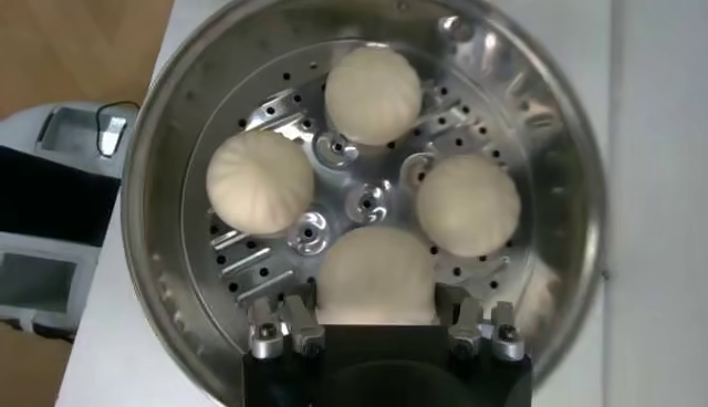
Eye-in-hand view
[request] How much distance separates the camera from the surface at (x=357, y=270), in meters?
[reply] About 0.223 meters.
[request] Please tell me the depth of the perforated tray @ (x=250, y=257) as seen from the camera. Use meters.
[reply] I'd estimate 0.277 meters.
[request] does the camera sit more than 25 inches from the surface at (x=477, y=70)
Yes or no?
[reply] No
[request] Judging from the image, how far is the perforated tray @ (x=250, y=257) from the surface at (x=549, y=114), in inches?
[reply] About 9.5 inches, straight-line.
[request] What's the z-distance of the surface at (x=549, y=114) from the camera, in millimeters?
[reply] Roughly 251 millimeters from the viewpoint.
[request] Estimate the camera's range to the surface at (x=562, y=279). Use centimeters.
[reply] I'd estimate 23.1 centimeters.
